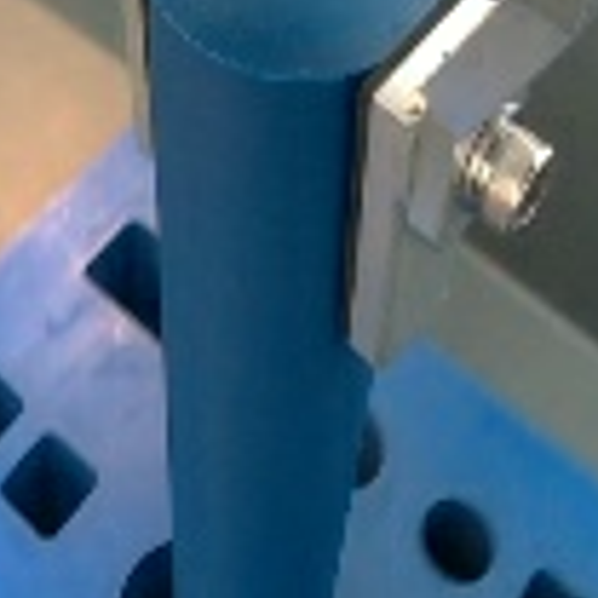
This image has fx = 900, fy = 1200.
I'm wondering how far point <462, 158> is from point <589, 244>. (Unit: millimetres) 276 mm
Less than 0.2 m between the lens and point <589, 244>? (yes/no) no
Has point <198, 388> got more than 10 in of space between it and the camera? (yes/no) no
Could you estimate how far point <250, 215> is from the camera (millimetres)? 125 mm
